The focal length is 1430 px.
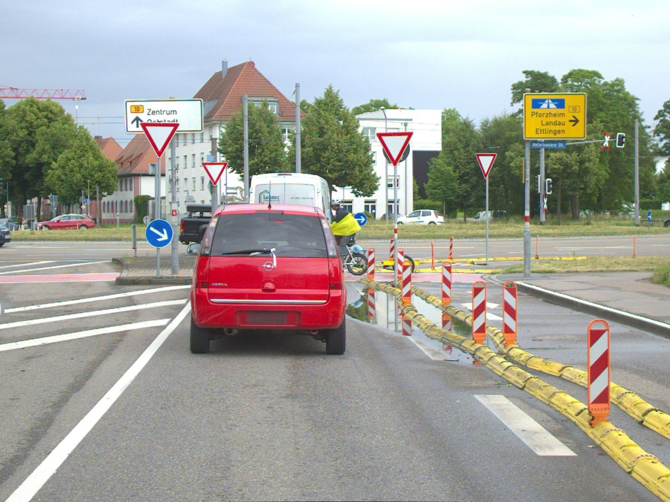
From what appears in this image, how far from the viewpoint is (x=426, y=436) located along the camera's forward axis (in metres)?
9.63

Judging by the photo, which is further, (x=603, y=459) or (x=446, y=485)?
(x=603, y=459)

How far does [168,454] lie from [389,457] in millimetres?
1384

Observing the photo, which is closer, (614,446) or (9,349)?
(614,446)

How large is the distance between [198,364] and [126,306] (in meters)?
8.91

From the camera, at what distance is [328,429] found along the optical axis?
10060 millimetres

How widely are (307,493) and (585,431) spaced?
114 inches

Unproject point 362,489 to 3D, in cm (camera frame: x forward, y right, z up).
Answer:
(791, 15, -131)

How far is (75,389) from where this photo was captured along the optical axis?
40.1 ft

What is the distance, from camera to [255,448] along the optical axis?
925cm

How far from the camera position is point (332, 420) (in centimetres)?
1039

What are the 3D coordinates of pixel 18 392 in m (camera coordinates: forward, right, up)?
(12.04, -2.65, -1.18)

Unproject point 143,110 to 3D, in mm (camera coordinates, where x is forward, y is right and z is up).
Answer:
(33840, -4531, 3306)

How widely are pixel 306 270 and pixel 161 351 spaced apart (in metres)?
1.90

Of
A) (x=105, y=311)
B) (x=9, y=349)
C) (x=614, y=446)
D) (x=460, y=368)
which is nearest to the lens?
(x=614, y=446)

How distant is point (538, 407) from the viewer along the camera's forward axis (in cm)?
1124

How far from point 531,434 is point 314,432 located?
5.00ft

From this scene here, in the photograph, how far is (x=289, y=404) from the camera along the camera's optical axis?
1126cm

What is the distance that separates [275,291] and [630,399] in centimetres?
481

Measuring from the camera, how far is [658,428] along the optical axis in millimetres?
9949

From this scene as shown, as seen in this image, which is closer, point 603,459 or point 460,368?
point 603,459

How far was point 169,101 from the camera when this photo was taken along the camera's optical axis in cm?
3394

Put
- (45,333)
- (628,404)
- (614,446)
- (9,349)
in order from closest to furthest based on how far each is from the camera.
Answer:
1. (614,446)
2. (628,404)
3. (9,349)
4. (45,333)
